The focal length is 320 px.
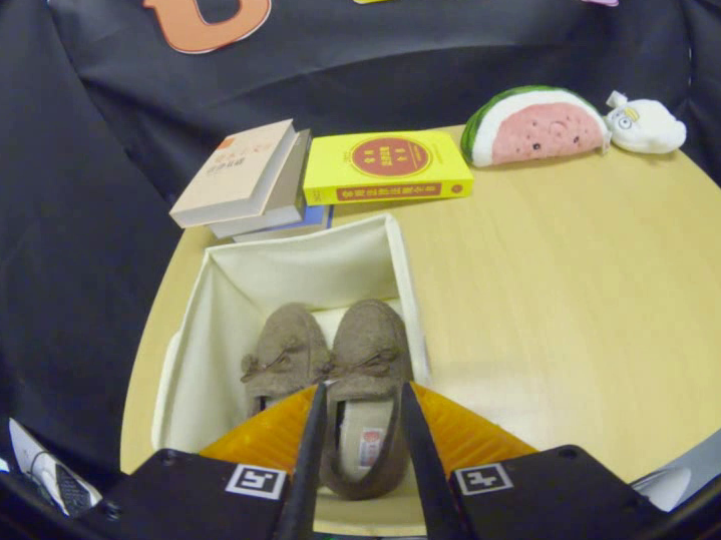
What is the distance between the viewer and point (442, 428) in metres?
0.099

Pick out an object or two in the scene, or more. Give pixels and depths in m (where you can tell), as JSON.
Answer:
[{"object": "small white plush", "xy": [645, 126]}, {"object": "wooden table", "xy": [603, 301], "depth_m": 0.320}, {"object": "watermelon-slice plush", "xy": [534, 126], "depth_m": 0.439}, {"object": "yellow book", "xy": [388, 167], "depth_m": 0.498}, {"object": "cream fabric storage box", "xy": [312, 266], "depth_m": 0.307}]

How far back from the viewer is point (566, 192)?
45.9 centimetres

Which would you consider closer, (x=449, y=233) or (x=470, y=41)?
(x=449, y=233)

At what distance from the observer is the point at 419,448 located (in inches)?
3.47

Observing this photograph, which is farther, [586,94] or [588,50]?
[586,94]

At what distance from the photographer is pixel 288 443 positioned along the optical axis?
3.62 inches

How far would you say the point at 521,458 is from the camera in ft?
0.217

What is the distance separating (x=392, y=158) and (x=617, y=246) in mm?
403

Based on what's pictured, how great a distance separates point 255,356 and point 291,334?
5.4 centimetres

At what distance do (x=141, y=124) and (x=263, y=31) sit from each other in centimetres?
46.6

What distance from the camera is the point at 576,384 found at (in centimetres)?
27.1

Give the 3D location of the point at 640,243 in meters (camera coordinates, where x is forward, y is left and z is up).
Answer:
(0.353, -0.428, 0.035)

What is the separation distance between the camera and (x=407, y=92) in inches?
26.45

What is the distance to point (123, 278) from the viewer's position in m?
0.775

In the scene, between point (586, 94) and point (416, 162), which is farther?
point (586, 94)

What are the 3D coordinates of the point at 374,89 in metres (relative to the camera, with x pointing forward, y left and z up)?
(0.667, -0.031, 0.498)

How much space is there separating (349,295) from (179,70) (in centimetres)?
79.5
